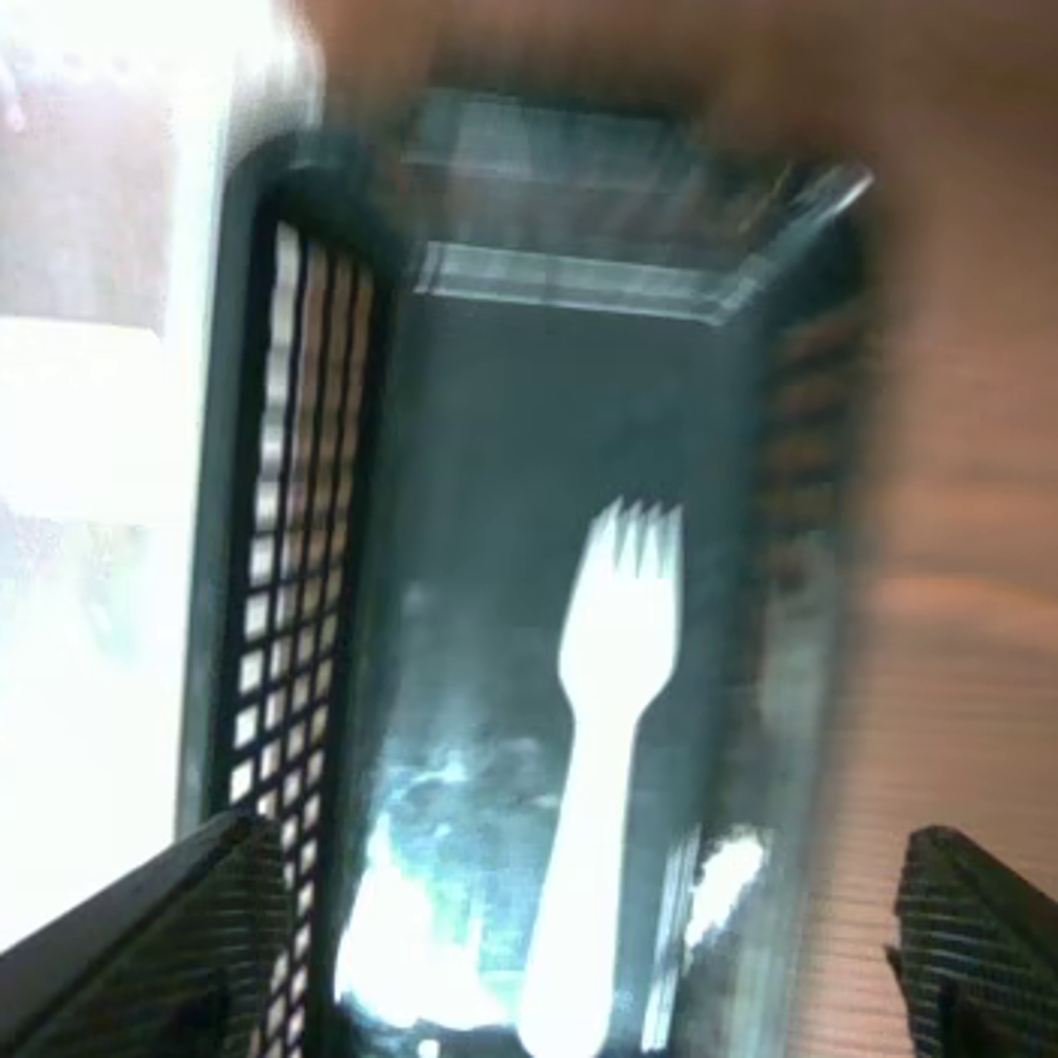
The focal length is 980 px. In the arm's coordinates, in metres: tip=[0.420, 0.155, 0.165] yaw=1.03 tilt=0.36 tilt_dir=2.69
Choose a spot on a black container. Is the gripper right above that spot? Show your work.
Black container: pixel (544, 314)
Going straight down, the gripper lands at: (609, 624)
Offset right in the image ≈ -0.019 m
Offset up in the image ≈ 0.083 m
Image right, in the arm's axes = (cos(yaw), sin(yaw)) = (cos(1.03), sin(1.03)) = (0.515, 0.857)
Image up, in the arm's axes = (-sin(yaw), cos(yaw)) = (-0.857, 0.515)
Move = offset right × image right + offset up × image up = -0.019 × (0.515, 0.857) + 0.083 × (-0.857, 0.515) = (-0.081, 0.026) m
Target = tip + move = (0.420, 0.155) + (-0.081, 0.026) = (0.339, 0.181) m
Length of the move = √((-0.081)² + 0.026²) = 0.085 m
Lined up (within 0.02 m)? 0.085 ≥ 0.02, so no
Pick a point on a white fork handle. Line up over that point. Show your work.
White fork handle: pixel (577, 923)
Going straight down, the gripper lands at: (609, 624)
Offset right in the image ≈ -0.009 m
Offset up in the image ≈ -0.087 m
Image right, in the arm's axes = (cos(yaw), sin(yaw)) = (cos(1.03), sin(1.03)) = (0.515, 0.857)
Image up, in the arm's axes = (-sin(yaw), cos(yaw)) = (-0.857, 0.515)
Move = offset right × image right + offset up × image up = -0.009 × (0.515, 0.857) + (-0.087) × (-0.857, 0.515) = (0.070, -0.053) m
Target = tip + move = (0.420, 0.155) + (0.070, -0.053) = (0.490, 0.102) m
Length of the move = √(0.070² + (-0.053)²) = 0.088 m
Lined up before the move (within 0.02 m)? 0.088 ≥ 0.02, so no
